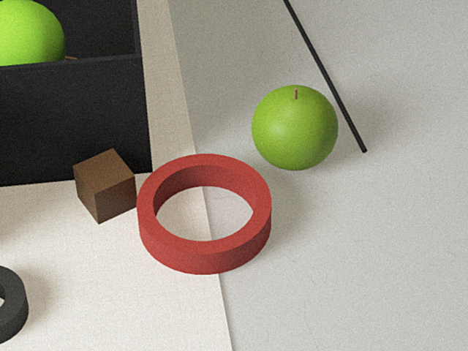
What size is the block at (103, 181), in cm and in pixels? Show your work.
True span ≈ 4.8 cm
Opposite edges: (92, 157), (119, 214)
Apparent span = sqrt((119 - 92)^2 + (214 - 157)^2) = 63 px
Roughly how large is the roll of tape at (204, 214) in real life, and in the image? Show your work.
True span ≈ 9.8 cm
Opposite edges: (137, 214), (270, 214)
Apparent span = 270 - 137 = 133 px
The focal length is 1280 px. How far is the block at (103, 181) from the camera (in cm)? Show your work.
Depth = focal length * true span / apparent span = 1280 * 4.8 / 63 = 97.5 cm
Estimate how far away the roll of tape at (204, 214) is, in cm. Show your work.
Depth = focal length * true span / apparent span = 1280 * 9.8 / 133 = 94.3 cm
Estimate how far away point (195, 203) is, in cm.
98.3
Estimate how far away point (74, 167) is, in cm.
96.3
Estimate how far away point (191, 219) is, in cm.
97.2
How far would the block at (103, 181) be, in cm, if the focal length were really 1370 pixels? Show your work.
Depth = focal length * true span / apparent span = 1370 * 4.8 / 63 = 104.4 cm
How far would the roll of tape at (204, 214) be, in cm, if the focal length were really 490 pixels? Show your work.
Depth = focal length * true span / apparent span = 490 * 9.8 / 133 = 36.1 cm
